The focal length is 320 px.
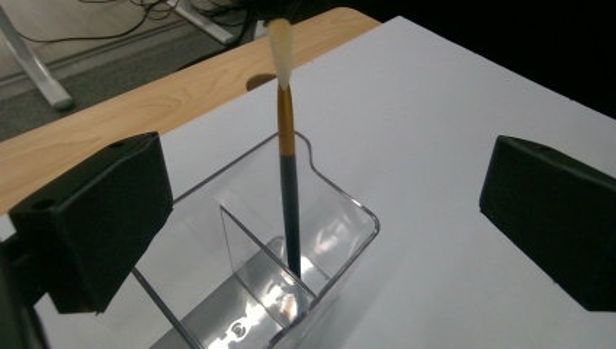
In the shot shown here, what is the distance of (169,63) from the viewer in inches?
56.26

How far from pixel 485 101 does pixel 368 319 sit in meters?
0.288

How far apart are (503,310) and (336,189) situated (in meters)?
0.155

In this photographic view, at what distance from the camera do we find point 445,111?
13.24 inches

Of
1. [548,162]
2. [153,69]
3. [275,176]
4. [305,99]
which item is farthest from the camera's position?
[153,69]

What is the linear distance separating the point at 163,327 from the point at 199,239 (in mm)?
72

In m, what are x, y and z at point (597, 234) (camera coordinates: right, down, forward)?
(0.056, 0.012, 0.060)

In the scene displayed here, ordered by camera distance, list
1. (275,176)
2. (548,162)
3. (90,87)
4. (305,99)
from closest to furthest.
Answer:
(548,162) < (275,176) < (305,99) < (90,87)

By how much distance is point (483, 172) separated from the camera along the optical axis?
0.285 metres

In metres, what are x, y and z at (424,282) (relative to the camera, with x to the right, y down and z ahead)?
(0.080, 0.074, 0.214)

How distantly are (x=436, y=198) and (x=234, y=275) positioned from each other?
17.0cm

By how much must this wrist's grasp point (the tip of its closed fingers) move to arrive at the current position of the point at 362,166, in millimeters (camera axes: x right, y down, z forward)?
(43, -2, 168)

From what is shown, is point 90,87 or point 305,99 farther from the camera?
point 90,87

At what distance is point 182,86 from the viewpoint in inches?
13.74

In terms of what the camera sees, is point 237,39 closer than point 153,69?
No

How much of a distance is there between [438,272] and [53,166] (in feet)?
1.047

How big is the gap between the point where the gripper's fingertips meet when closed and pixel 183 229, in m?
0.069

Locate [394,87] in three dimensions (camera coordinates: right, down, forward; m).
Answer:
(0.097, -0.097, 0.354)

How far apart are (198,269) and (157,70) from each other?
1.448 metres

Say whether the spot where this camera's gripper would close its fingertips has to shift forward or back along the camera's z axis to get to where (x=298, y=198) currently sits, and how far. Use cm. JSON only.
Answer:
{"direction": "forward", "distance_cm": 4.5}

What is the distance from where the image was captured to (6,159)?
265 mm

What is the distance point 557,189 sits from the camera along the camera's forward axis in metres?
0.067

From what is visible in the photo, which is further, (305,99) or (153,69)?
(153,69)

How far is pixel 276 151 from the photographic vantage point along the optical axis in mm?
151

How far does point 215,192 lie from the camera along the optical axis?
133mm

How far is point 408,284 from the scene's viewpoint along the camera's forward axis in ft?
0.697

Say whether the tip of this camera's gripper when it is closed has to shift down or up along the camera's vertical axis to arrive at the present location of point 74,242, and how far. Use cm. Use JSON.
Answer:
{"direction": "down", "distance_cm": 1.7}
